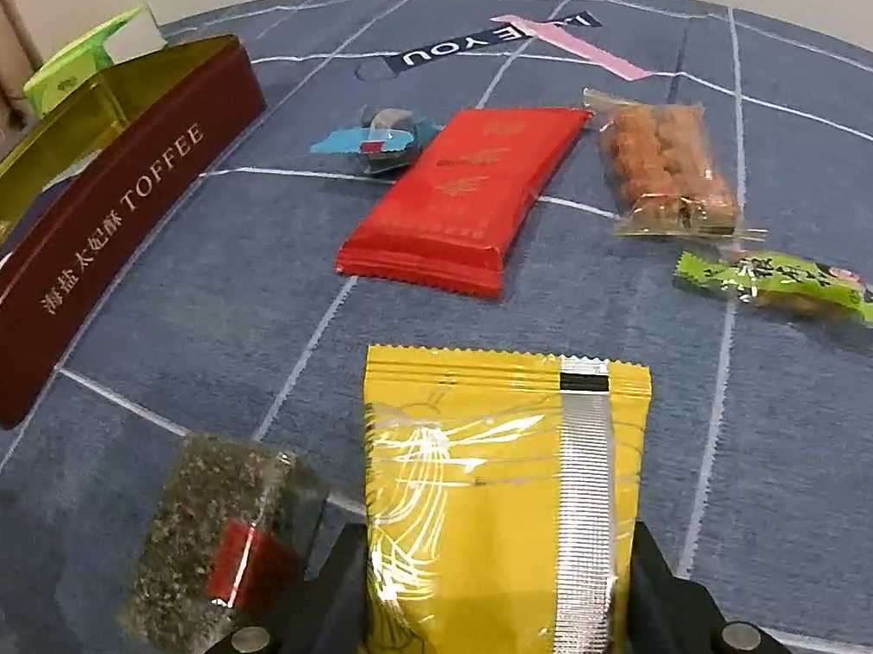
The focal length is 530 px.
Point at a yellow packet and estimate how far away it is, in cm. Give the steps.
Position in the image: (498, 547)
Endpoints: (366, 541), (629, 561)
Apparent size = √((629 − 366)² + (561 − 541)²) = 264 px
True size ≈ 5.5 cm
Distance = focal length × true size / apparent size = 530 × 5.5 / 264 = 11.0 cm
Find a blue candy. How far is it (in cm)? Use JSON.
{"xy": [373, 147], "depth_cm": 17.6}
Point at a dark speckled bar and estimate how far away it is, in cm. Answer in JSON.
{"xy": [222, 547], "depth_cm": 10.6}
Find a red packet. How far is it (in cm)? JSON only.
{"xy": [463, 199], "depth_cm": 17.0}
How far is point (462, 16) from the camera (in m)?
0.294
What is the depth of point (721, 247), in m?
0.169
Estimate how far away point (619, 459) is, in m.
0.115
